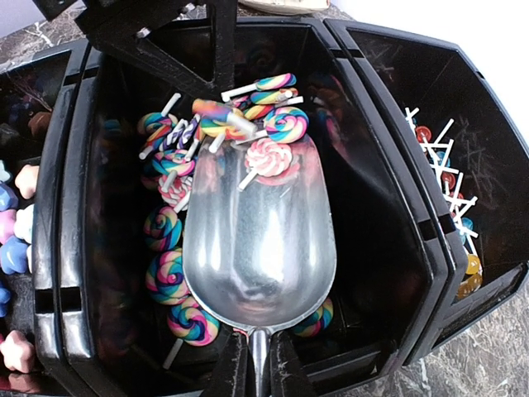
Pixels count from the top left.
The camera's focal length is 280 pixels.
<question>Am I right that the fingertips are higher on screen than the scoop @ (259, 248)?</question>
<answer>no</answer>
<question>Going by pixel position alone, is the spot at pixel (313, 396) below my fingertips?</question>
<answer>yes</answer>
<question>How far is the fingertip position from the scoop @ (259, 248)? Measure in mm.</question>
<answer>36</answer>
